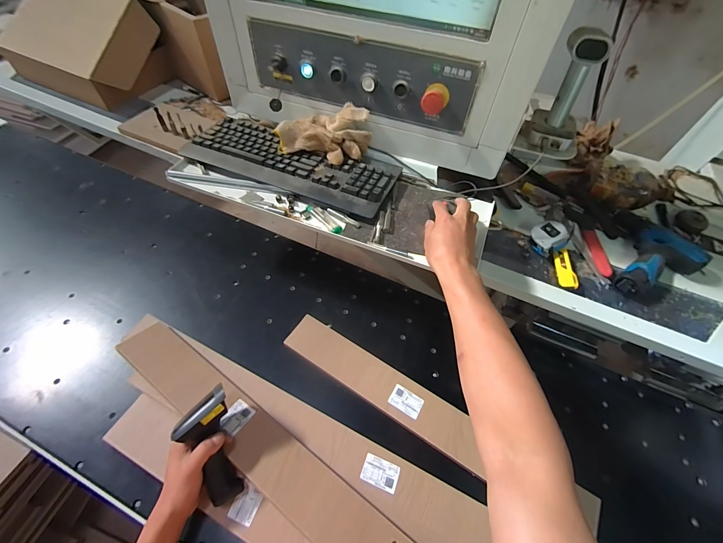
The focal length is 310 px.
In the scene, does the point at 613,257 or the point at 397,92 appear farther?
the point at 613,257

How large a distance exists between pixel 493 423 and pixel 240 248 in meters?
0.701

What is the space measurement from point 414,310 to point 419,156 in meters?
0.344

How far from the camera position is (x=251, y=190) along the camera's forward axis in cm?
63.0

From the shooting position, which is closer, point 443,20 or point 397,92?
point 443,20

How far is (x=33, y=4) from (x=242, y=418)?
117.9 cm

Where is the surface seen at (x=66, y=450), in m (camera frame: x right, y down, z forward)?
(-0.516, 0.313, 0.546)

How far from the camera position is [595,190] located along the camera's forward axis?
2.515 ft

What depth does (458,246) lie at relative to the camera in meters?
0.483

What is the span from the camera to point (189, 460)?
448 mm

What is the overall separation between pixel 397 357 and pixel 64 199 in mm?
1012

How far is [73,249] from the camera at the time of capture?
80.9 cm

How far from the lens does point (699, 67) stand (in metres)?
1.682

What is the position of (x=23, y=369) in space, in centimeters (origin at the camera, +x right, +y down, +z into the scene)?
(-67.0, 19.5, 62.0)

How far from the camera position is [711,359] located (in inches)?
22.17

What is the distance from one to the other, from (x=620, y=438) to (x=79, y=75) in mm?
1542

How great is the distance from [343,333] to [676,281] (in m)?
0.719

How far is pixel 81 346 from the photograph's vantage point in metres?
0.654

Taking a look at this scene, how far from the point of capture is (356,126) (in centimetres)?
67.1

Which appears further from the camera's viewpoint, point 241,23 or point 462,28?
point 241,23

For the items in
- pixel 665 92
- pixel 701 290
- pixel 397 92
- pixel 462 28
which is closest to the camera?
pixel 462 28

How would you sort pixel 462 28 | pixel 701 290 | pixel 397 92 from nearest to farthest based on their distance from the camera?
1. pixel 462 28
2. pixel 397 92
3. pixel 701 290

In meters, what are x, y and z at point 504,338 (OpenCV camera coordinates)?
(0.174, 0.082, 0.382)
